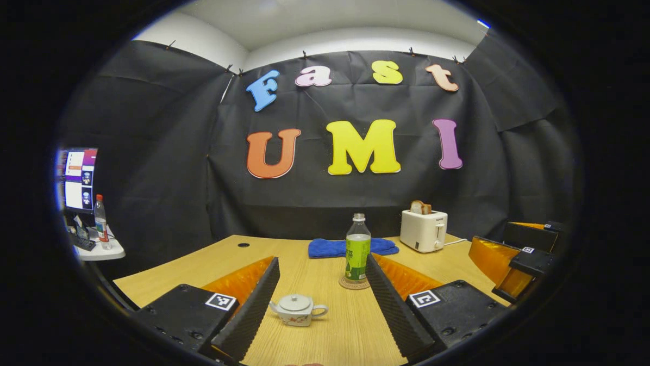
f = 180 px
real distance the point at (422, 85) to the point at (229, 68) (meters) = 1.48
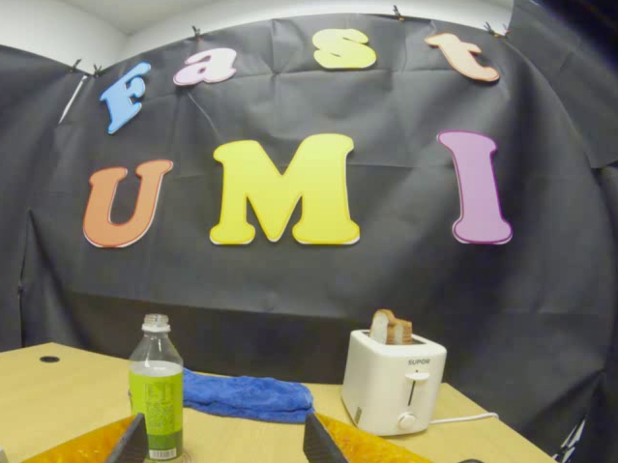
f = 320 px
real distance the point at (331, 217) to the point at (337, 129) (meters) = 0.30
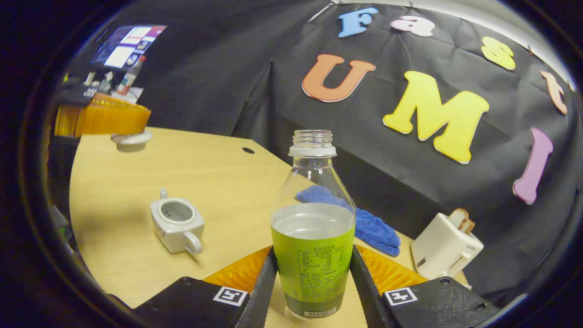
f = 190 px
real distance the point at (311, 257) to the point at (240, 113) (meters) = 1.16
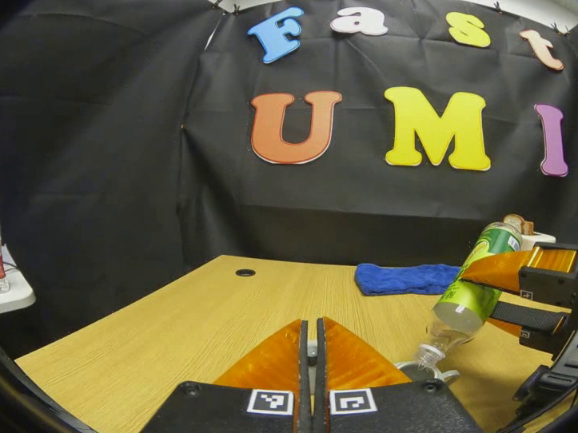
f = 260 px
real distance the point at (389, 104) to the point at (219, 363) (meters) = 0.89
